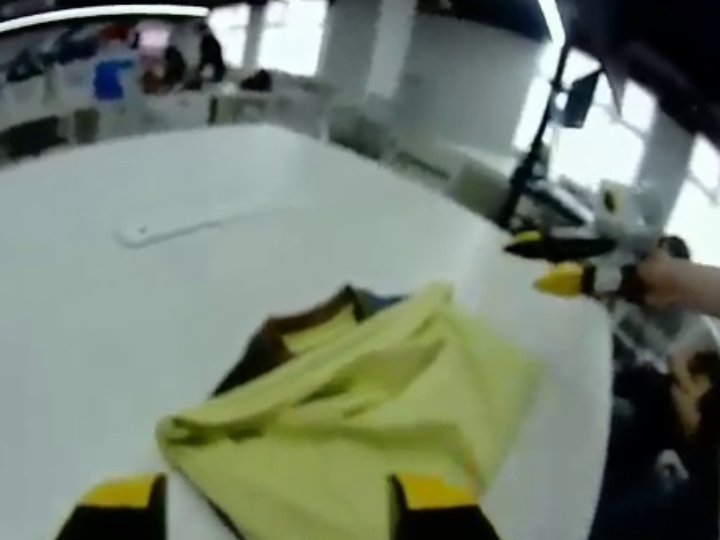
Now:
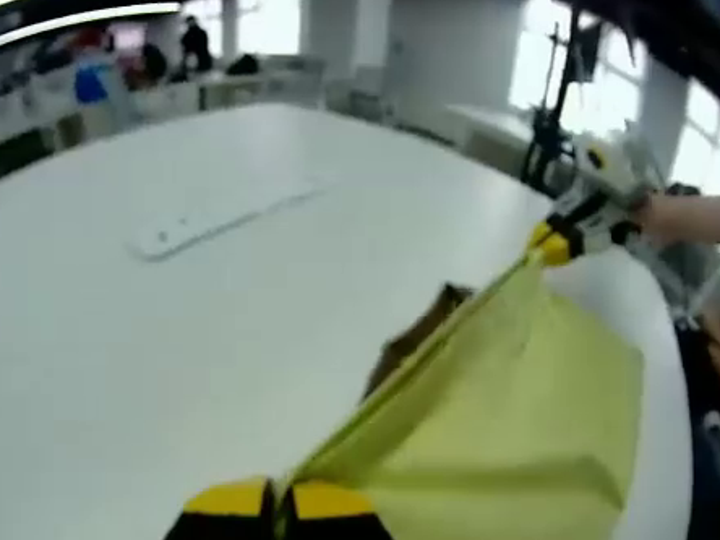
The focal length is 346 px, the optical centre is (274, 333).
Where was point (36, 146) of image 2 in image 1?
[50, 133]
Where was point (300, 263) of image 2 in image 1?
[241, 260]
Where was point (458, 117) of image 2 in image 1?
[455, 155]
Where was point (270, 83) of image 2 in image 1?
[278, 102]
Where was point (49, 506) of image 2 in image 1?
[25, 395]
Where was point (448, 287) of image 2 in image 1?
[347, 289]
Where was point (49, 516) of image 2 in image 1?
[23, 401]
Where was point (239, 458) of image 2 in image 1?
[159, 377]
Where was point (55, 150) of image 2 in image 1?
[67, 141]
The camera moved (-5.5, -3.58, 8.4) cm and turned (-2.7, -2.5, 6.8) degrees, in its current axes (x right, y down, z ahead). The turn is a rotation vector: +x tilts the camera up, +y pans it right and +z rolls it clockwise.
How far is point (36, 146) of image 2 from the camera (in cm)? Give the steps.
Match in image 1: (50, 133)
Lens distortion: too large to triangulate
Depth ≈ 202.6 cm
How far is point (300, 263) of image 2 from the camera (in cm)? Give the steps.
Match in image 1: (241, 260)
Lens distortion: small
Without the rotation = (241, 260) rotated by (2.7, 2.5, -6.8) degrees = (246, 247)
Shift in x = 246 - 300 = -54 px
Pixels from centre = 246 - 274 = -28 px
Depth = (focal length × move right - pixels from centre × move ahead) / shift = (346 × (-5.5) - (-28) × 8.4) / (-54) = (-1903 - (-235.2)) / (-54) = -1667.8 / (-54) = 30.9 cm
